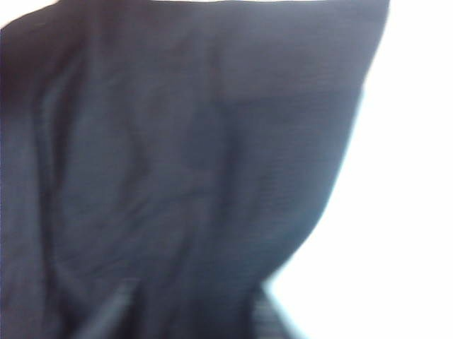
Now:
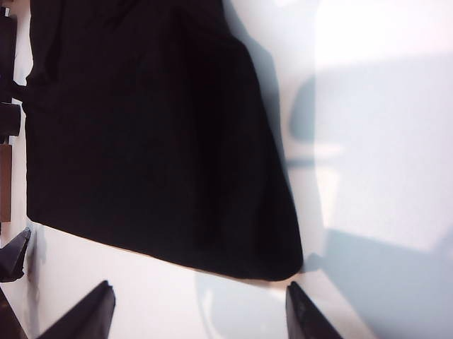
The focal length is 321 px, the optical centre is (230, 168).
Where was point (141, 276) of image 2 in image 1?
out of view
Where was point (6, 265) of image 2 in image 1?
out of view
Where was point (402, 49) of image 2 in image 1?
out of view
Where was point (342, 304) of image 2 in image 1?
out of view
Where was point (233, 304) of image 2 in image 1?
out of view
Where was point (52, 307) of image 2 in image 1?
out of view
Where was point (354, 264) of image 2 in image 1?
out of view
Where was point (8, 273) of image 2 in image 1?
out of view
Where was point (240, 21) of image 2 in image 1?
out of view
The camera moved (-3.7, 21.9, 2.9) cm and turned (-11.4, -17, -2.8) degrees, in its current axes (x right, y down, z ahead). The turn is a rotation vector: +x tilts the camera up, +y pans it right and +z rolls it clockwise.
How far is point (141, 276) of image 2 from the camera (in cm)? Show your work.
Same point in image 1: out of view, so can't triangulate
Depth by eye ≈ 23.5 cm
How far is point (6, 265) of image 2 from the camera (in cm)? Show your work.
Same point in image 1: out of view, so can't triangulate
Depth by eye ≈ 49.0 cm
